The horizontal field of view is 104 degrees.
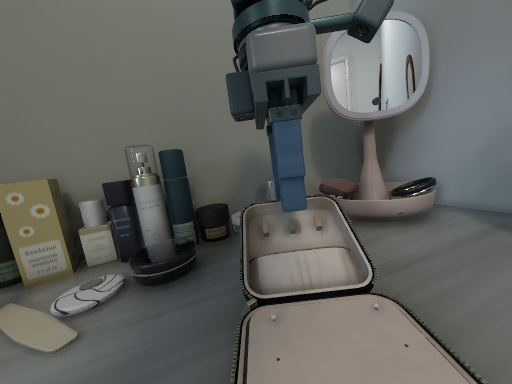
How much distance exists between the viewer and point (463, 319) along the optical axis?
0.13 metres

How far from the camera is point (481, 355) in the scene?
11.1 centimetres

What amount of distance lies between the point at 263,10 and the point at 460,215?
0.39 meters

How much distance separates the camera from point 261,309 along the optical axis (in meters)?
0.13

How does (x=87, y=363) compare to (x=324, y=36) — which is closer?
(x=87, y=363)

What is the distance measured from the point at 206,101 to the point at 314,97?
0.939 feet

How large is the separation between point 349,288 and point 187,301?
0.14m

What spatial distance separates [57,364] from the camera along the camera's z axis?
140 millimetres

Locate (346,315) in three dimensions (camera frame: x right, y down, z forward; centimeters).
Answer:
(5.1, 7.0, 11.3)

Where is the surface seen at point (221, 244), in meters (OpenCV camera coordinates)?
(-0.055, 0.083, 0.318)

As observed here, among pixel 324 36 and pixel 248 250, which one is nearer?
pixel 248 250

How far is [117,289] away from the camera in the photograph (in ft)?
0.71

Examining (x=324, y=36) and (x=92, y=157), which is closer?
(x=92, y=157)

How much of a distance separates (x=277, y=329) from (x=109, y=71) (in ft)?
1.38

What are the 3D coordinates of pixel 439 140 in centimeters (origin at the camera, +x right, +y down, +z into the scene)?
(32.7, -9.2, 35.6)

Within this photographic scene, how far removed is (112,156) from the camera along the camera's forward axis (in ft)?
1.09

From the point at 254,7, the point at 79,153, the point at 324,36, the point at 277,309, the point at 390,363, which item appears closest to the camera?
the point at 390,363

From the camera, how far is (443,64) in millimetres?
333

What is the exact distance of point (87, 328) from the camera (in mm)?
172

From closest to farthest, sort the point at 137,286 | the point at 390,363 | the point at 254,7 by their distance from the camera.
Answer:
the point at 390,363, the point at 254,7, the point at 137,286

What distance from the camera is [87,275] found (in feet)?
0.89

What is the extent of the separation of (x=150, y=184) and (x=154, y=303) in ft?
0.53
